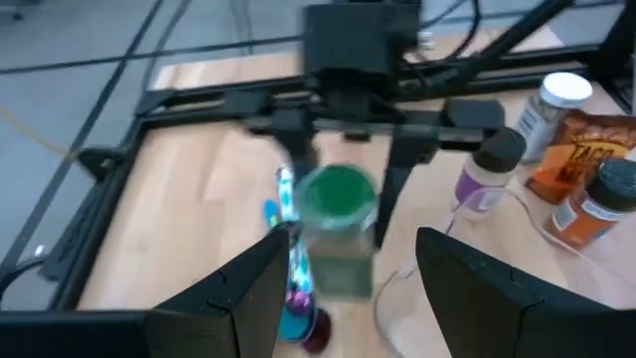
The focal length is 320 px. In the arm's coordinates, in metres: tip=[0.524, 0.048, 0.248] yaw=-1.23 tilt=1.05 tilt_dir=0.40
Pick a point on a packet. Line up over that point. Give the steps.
Packet: pixel (592, 138)
Going straight down, the gripper lands: below the picture
Gap right in the picture ≈ 0.237 m
Gap up in the picture ≈ 0.175 m
Picture right, in the arm's axes = (cos(yaw), sin(yaw)) = (cos(-1.23), sin(-1.23)) = (0.334, -0.942)
Picture up, in the arm's axes = (-sin(yaw), cos(yaw)) = (0.942, 0.334)
Move = gap right * picture right + gap up * picture up = 0.237 * (0.334, -0.942) + 0.175 * (0.942, 0.334) = (0.244, -0.165) m
New position = tip + move = (0.524, 0.048) + (0.244, -0.165) = (0.768, -0.117) m
Distance to move = sqrt(0.244^2 + (-0.165)^2) = 0.295 m
Lined up before moving (within 0.02 m)? 0.295 >= 0.02, so no
